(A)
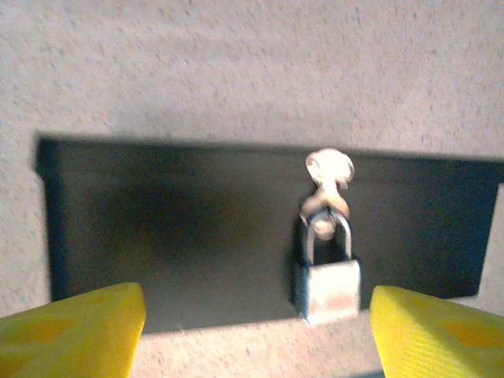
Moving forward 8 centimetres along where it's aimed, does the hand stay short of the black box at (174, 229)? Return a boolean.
False
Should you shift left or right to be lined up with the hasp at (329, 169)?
Right
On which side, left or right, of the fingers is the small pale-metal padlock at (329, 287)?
Right
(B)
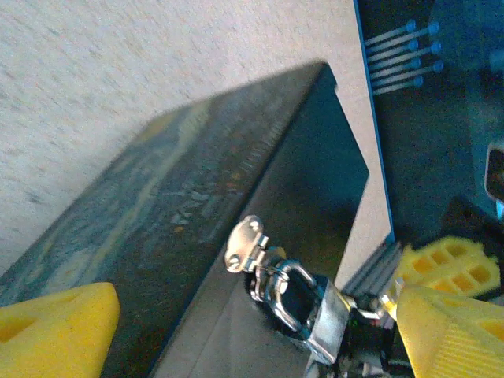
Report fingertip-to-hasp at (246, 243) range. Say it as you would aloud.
Three centimetres
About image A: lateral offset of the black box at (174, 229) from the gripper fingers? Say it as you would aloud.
Left: four centimetres
